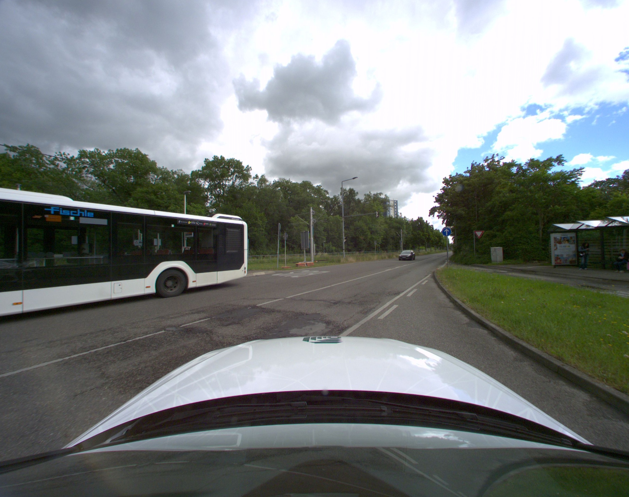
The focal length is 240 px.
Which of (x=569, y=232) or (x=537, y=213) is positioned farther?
(x=537, y=213)

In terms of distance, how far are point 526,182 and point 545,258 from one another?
6.54 m

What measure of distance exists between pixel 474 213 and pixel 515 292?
25.0 metres

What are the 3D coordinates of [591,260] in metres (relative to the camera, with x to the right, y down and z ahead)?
(15.62, 0.79, 13.47)

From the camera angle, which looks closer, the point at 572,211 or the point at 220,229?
the point at 220,229

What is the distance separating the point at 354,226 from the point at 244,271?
71358mm

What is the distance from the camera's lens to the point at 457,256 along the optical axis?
29263 millimetres

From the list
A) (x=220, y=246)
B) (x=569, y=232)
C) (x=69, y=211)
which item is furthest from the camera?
(x=569, y=232)

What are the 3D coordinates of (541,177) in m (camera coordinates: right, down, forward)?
(16.94, -5.22, 17.91)

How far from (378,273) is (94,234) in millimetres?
13636

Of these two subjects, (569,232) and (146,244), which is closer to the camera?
(146,244)

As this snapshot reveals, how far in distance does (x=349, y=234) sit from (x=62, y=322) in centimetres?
6379

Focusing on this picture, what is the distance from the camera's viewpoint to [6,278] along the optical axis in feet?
16.9

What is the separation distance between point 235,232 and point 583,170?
2424cm

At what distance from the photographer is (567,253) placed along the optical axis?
48.8 ft

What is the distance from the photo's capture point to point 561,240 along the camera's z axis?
14912mm

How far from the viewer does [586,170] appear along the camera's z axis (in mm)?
16987

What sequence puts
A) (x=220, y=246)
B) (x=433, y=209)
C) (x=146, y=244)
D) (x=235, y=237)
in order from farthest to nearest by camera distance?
(x=433, y=209)
(x=235, y=237)
(x=220, y=246)
(x=146, y=244)

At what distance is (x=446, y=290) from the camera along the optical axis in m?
8.05

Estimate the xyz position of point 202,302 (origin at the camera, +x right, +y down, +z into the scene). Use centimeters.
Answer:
(-358, 167, 723)

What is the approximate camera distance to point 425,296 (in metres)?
7.54

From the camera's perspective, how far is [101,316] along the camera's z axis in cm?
583

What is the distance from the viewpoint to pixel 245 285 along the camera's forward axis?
10851mm
